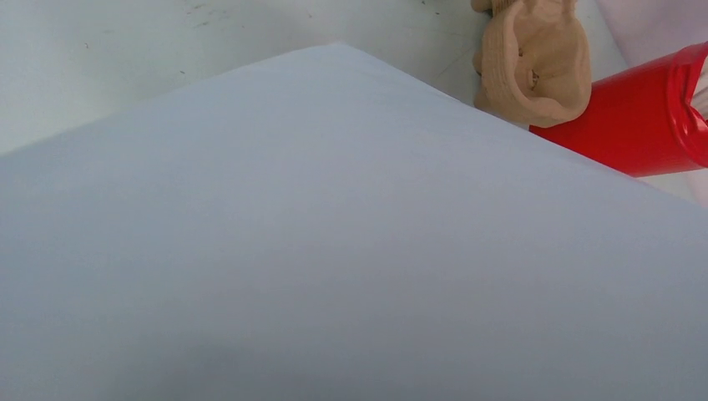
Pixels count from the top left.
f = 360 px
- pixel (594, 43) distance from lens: 45.3 centimeters.
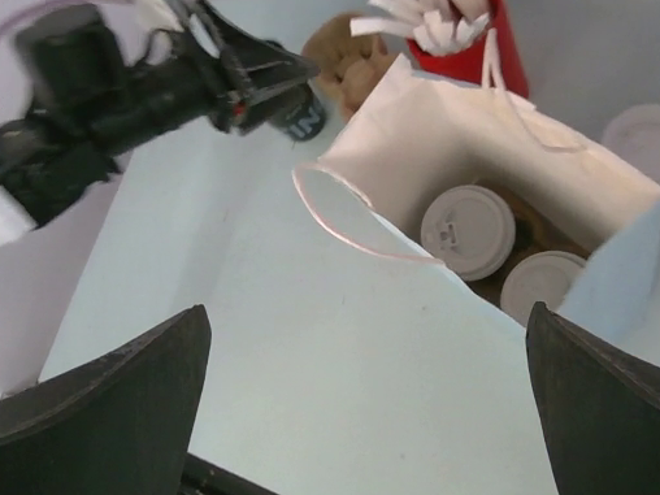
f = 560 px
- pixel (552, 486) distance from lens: 51.6 centimeters.
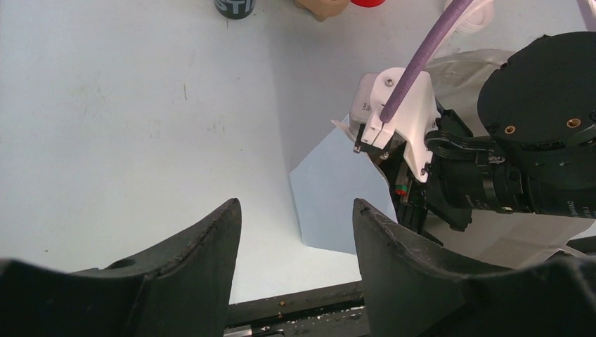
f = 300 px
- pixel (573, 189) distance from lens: 16.5 centimeters.
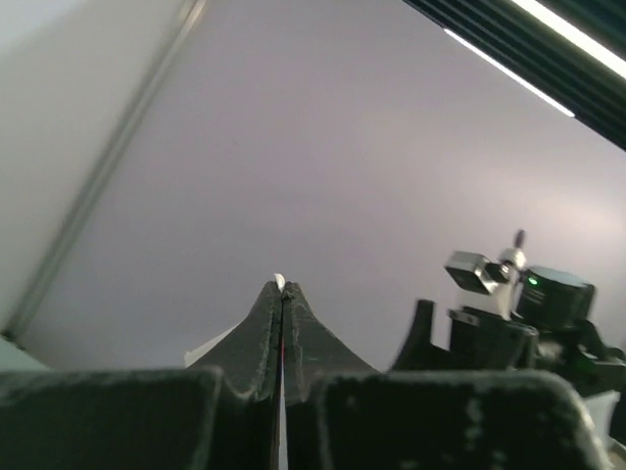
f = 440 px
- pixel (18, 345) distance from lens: 86.9 centimeters.
